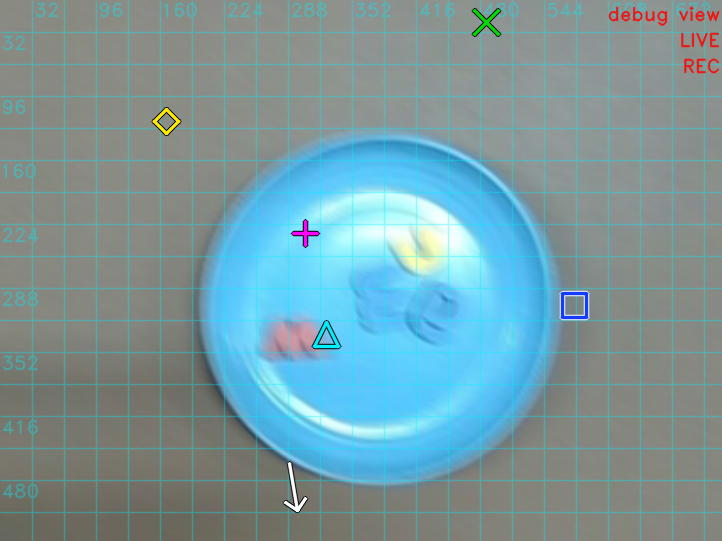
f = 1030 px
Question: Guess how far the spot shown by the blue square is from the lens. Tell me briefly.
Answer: Estimated at 0.609 meters.

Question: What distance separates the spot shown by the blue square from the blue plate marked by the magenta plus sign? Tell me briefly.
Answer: I get 0.161 meters.

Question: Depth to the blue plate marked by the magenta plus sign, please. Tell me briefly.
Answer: Estimated at 0.594 meters.

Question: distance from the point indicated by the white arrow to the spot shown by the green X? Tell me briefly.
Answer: approx 0.303 meters

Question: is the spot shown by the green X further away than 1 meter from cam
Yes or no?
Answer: No

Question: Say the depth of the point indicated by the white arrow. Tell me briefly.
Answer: 0.608 meters or so.

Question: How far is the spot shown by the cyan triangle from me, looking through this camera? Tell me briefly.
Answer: Its depth is about 0.597 meters.

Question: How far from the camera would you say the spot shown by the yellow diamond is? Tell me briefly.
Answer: It's 0.595 meters away.

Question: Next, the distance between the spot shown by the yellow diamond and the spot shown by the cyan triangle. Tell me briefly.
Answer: ~0.154 meters

